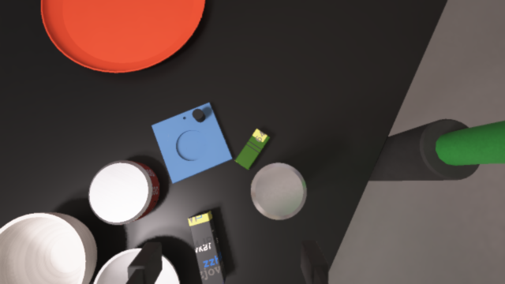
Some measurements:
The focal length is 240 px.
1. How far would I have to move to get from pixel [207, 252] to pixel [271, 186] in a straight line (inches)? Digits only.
6.2
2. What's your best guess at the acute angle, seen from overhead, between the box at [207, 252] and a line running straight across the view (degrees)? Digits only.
75
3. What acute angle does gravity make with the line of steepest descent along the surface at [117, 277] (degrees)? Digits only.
35
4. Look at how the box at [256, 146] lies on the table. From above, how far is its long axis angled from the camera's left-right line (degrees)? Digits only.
56
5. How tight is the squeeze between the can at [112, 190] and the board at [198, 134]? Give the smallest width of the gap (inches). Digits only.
0.7
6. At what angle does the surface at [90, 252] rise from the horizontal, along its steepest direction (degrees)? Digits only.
84
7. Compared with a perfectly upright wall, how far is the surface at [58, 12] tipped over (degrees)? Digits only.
70
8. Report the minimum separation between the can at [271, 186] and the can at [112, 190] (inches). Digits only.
5.2
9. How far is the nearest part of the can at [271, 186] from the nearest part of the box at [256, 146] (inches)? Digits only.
0.5
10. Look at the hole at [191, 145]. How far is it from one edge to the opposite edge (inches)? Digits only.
1.8
